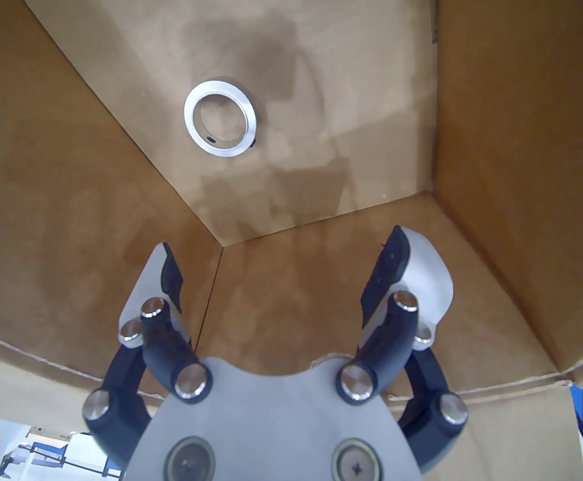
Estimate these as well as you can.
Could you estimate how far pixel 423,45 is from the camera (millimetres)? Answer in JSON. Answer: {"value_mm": 120}
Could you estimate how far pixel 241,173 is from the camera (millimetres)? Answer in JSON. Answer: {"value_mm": 184}
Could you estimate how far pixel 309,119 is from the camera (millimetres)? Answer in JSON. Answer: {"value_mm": 153}
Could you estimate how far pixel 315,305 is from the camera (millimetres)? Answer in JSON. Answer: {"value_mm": 161}
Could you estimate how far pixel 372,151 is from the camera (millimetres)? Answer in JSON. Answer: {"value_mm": 167}
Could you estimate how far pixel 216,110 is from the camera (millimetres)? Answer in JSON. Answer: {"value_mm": 151}
